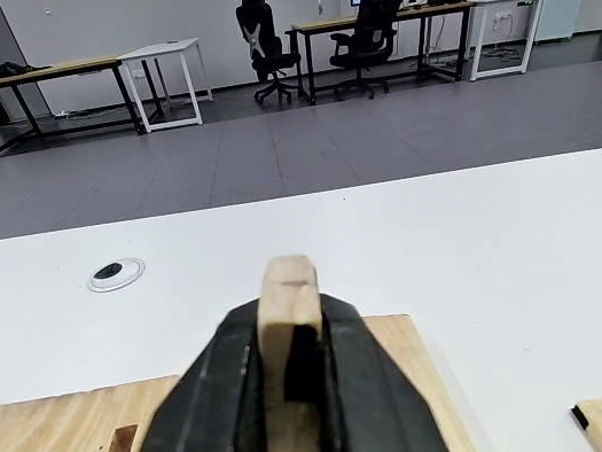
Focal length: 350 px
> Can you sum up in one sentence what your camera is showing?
A dark gripper holds a light wooden piece above a white tabletop with wooden boards on it, with desks and office chairs in the background.
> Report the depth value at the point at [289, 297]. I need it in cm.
7.4
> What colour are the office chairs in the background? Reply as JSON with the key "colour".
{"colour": "black"}
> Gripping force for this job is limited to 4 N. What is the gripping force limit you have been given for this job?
The gripping force limit is 4 N.
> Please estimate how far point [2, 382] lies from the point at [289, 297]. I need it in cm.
28.1
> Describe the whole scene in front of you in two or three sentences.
My gripper is holding a pale wooden piece over a white table, where there are wooden boards and a googly eye. Beyond the table is a grey floor, with desks and black office chairs standing near a light wall.
